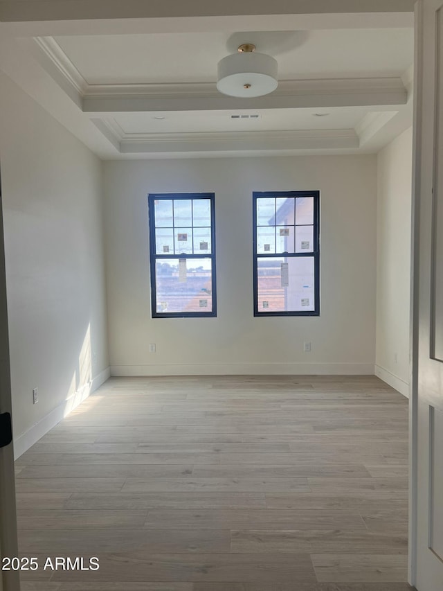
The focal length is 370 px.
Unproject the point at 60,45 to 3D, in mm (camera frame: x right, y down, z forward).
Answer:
(-1194, -1854, 2748)

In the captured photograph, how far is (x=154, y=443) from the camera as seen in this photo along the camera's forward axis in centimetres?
308

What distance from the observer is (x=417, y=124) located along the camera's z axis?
1.57 m

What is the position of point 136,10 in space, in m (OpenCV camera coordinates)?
(-0.50, -1.69, 2.20)

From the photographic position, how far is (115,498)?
7.64 feet

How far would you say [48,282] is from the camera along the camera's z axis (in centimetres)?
340

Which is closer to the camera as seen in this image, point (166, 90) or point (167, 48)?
point (167, 48)

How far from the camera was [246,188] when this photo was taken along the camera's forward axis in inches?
196

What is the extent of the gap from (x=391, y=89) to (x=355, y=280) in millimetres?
2345

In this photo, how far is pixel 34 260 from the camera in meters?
3.17

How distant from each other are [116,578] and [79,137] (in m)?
4.05

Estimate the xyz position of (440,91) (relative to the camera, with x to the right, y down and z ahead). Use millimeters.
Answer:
(844, -784, 1426)

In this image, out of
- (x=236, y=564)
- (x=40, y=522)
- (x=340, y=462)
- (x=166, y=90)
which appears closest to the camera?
(x=236, y=564)

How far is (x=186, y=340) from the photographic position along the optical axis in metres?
5.11

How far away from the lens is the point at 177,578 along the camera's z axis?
1.71m

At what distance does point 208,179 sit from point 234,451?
3.48m

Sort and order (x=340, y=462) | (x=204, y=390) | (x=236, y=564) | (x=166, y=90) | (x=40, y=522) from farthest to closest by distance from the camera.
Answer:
(x=204, y=390) → (x=166, y=90) → (x=340, y=462) → (x=40, y=522) → (x=236, y=564)

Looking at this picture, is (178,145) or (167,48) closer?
(167,48)

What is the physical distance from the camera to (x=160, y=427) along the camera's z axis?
134 inches

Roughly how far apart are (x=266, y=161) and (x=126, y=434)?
3.73 meters

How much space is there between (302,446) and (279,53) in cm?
312

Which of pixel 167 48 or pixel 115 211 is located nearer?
pixel 167 48

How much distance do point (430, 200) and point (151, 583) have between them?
2.06 metres
